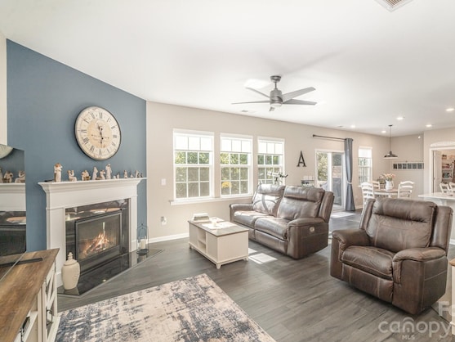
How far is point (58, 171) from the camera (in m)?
2.93
